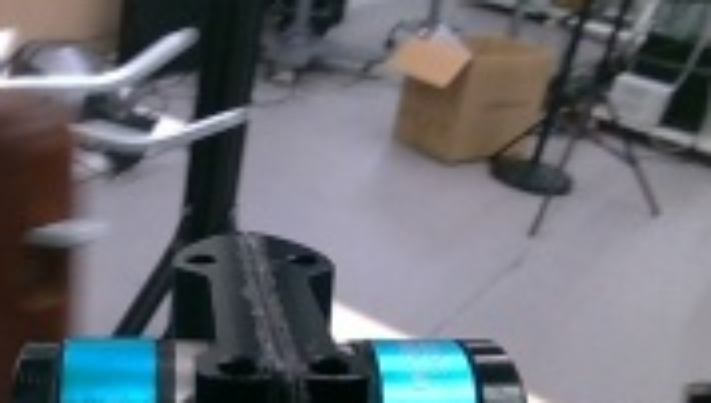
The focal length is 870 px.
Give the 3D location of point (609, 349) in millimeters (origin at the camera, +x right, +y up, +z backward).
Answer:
(595, -364, -2261)

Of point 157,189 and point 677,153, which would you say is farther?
point 677,153

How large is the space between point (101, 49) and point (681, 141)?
7.590 feet

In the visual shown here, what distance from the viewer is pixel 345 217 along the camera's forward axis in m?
2.651

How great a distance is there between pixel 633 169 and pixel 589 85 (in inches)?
14.42

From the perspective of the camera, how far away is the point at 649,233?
297.2 cm

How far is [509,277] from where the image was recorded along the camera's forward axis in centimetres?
250.5

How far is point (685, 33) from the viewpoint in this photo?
12.313 ft

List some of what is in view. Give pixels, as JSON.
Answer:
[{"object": "brown handle", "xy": [21, 217]}]

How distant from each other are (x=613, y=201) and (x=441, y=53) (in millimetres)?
761

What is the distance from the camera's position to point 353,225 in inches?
102.61

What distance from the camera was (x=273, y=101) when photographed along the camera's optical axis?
3.482 metres

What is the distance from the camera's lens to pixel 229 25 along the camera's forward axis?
1524 millimetres

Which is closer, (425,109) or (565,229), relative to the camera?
(565,229)

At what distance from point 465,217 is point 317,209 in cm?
47.6

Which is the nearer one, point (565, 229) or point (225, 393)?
point (225, 393)

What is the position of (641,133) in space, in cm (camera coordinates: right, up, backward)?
(109.3, 25.8, -379.6)

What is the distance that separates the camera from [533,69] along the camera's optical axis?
3.252m
